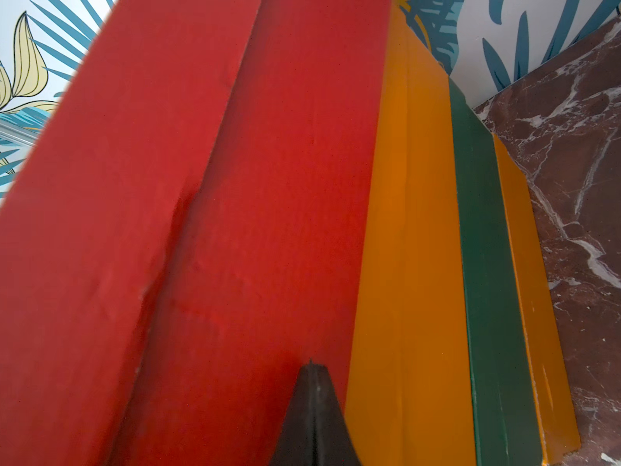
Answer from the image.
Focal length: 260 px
the point at x=422, y=63 or the point at x=273, y=373 in front: The point at x=273, y=373.
the point at x=86, y=398 z-depth: 6.1 cm.
range to the point at x=387, y=221: 15.4 cm.
